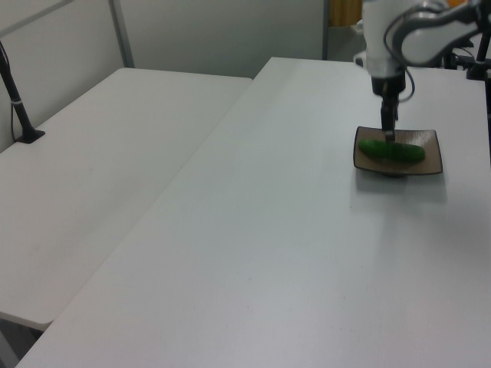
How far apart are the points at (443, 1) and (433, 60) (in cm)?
14.4
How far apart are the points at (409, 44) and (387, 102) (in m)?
0.213
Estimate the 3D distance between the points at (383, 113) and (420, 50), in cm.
21.0
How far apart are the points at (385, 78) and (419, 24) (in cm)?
21.3
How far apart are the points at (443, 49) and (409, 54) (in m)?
0.062
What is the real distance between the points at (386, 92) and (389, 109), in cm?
4.0
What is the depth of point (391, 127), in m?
1.089
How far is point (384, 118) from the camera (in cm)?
108.3
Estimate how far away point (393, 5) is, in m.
0.954
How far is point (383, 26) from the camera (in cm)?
97.6
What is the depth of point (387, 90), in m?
1.072
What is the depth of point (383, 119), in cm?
108.5
